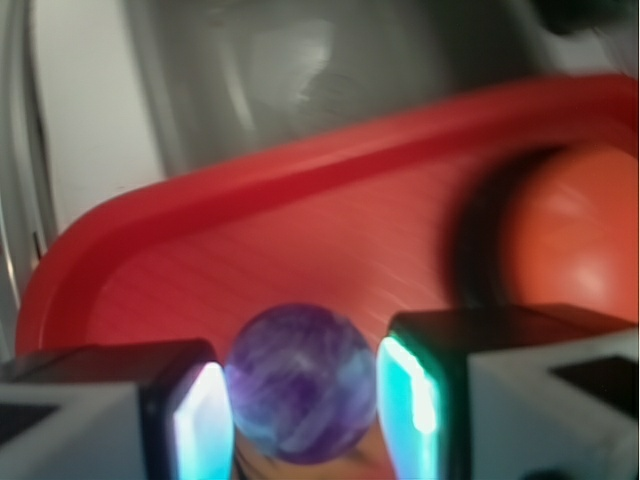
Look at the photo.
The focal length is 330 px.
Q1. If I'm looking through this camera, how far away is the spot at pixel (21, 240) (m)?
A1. Roughly 0.120 m from the viewpoint.

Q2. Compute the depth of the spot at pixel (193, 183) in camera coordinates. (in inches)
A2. Roughly 4.1 in from the viewpoint.

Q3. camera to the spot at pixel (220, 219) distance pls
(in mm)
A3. It's 118 mm away.

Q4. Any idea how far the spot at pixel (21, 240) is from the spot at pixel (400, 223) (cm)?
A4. Approximately 14.6 cm.

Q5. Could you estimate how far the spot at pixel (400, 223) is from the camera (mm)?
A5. Looks like 123 mm.

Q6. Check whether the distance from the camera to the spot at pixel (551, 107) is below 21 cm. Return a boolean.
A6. true

